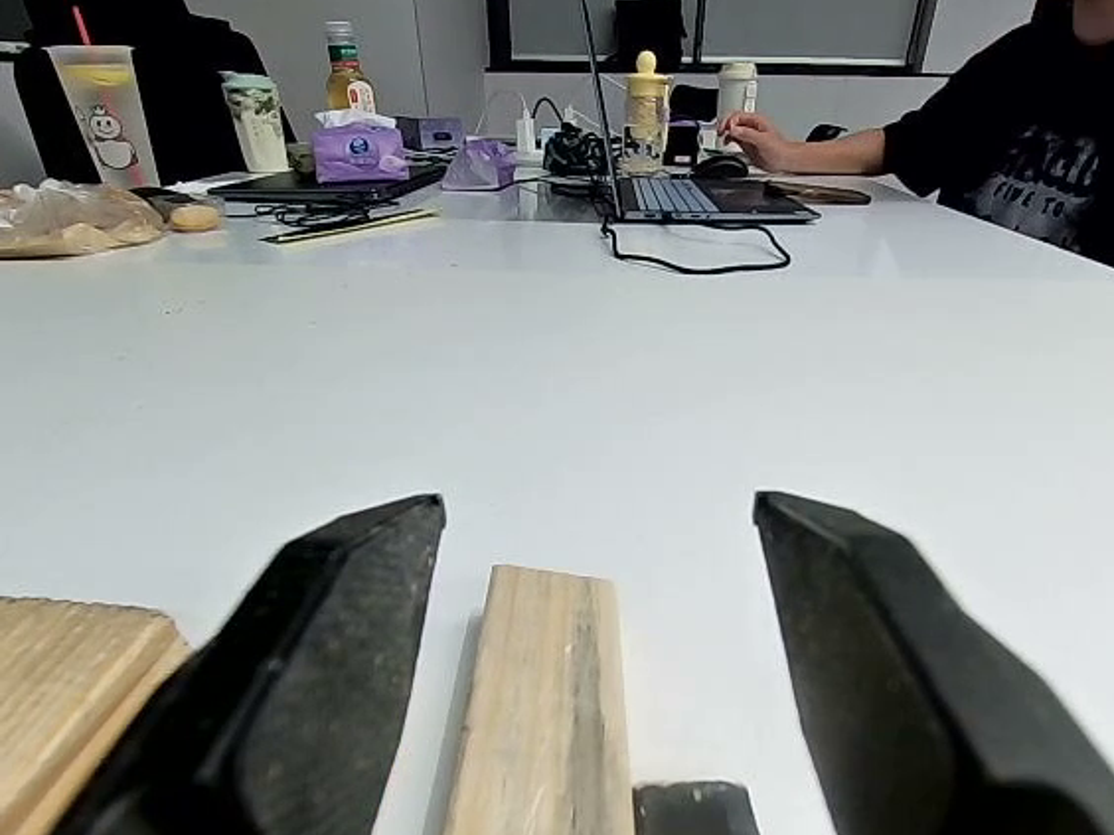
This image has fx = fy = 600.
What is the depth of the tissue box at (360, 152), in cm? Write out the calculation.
Actual size ≈ 10.7 cm
Edge pixels: (313, 155), (403, 151)
Apparent size = √((403 − 313)² + (155 − 151)²) = 90 px
Distance from the camera = focal length × actual size / apparent size = 600 × 10.7 / 90 = 71.3 cm
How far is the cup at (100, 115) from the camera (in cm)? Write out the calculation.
Actual size ≈ 6.8 cm
Edge pixels: (77, 121), (141, 107)
Apparent size = √((141 − 77)² + (121 − 107)²) = 66 px
Distance from the camera = focal length × actual size / apparent size = 600 × 6.8 / 66 = 61.8 cm
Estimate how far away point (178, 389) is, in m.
0.27
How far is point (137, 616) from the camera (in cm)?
13.4
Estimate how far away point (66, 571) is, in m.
0.18
